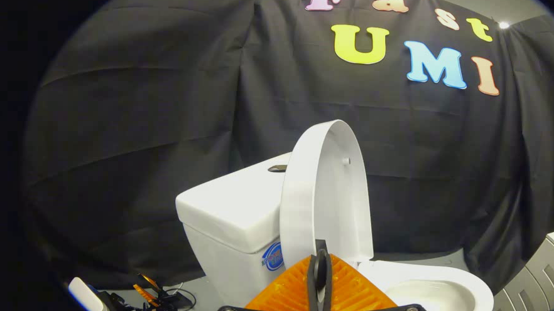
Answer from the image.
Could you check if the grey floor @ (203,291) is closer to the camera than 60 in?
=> Yes.
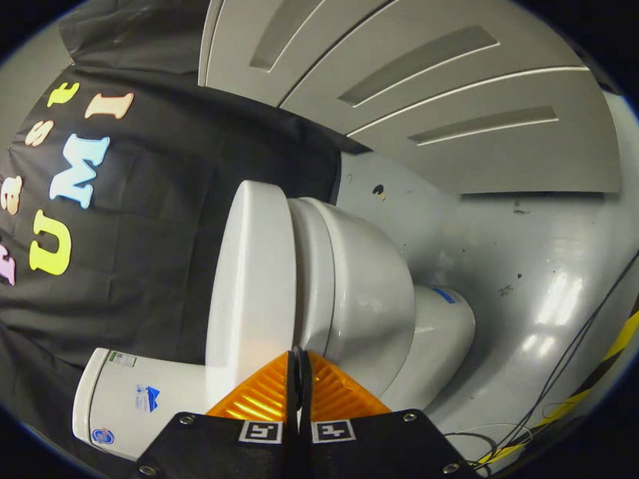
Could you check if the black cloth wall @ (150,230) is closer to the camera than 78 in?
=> Yes.
